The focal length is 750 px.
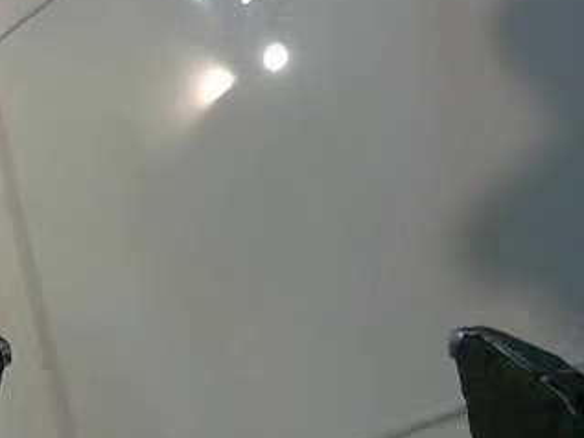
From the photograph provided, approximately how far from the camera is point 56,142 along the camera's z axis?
0.83 metres

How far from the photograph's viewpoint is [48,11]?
86.8cm

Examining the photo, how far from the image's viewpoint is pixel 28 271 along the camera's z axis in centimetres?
79.8

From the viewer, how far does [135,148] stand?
2.653 ft

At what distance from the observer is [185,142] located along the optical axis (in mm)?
807

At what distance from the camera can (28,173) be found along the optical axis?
2.711 ft

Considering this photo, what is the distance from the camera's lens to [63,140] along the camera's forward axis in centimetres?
82.5

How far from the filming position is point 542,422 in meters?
0.09

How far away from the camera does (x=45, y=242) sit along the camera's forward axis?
2.631 feet
